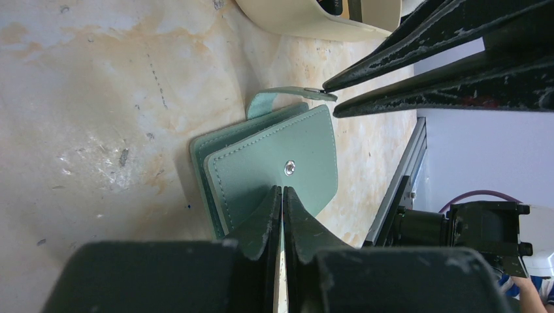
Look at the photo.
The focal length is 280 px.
Query: Please report the distance between the lens and the point at (443, 38). No need to be exact.
Result: Roughly 96 mm.
Query: For this image, determine the depth of the point at (385, 190). No need to be exact.
Result: Roughly 391 mm.
Query: Estimate how far the point at (242, 50) lies from the point at (427, 216) in the physical scene. No need to be exact.
Result: Roughly 350 mm.
Query: Along the viewing direction, how far away is the point at (242, 50)? No need to be exact.
Result: Roughly 150 mm.
